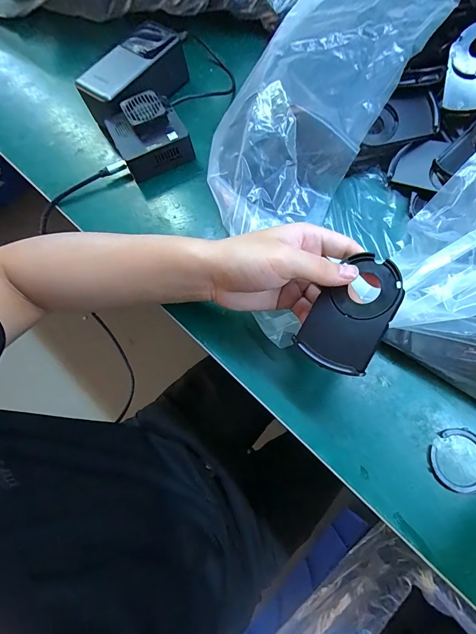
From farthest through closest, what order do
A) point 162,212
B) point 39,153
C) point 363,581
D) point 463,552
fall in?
point 363,581 → point 39,153 → point 162,212 → point 463,552

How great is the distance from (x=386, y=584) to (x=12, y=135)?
816 mm

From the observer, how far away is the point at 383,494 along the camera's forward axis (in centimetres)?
25.7

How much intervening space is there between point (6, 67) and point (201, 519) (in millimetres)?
659

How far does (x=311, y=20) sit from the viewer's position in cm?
35.8

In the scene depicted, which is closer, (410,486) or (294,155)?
(410,486)

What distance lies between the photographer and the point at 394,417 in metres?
0.28

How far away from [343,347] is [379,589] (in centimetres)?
48.0

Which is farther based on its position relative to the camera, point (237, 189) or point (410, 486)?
point (237, 189)

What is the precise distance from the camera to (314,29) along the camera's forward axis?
346mm

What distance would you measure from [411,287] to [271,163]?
181 millimetres

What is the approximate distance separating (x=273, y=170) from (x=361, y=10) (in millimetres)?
196

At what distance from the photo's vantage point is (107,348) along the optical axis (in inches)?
55.85

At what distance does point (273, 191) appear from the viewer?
33.8cm

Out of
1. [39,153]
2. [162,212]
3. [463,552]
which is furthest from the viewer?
[39,153]

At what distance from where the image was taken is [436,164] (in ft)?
1.09

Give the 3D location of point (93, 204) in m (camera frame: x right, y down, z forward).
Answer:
(-0.162, -0.127, 0.405)

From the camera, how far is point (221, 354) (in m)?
0.32

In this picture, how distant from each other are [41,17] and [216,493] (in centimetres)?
72.2

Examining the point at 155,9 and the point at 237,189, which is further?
the point at 155,9

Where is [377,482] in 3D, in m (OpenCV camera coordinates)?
(0.118, 0.139, 0.261)

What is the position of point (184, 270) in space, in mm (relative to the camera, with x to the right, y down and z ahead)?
(-40, -35, 265)

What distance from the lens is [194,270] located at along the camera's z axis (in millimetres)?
261
